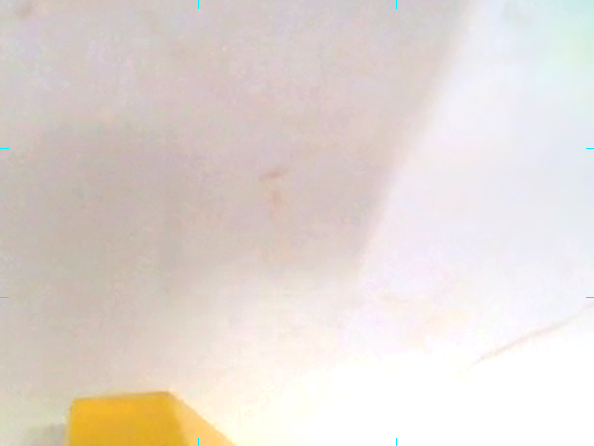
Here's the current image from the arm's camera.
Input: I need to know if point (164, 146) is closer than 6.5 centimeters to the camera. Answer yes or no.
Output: no
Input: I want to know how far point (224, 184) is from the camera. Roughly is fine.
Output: roughly 11 centimeters
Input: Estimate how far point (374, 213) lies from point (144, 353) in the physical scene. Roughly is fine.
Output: roughly 4 centimeters
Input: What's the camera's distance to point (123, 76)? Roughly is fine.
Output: roughly 11 centimeters
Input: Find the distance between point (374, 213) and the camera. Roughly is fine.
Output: roughly 12 centimeters
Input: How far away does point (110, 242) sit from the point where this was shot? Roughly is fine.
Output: roughly 11 centimeters
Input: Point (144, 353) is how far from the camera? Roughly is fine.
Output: roughly 11 centimeters
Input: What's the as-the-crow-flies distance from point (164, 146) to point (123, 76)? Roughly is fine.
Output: roughly 1 centimeter
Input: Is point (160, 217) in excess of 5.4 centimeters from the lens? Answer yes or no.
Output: yes
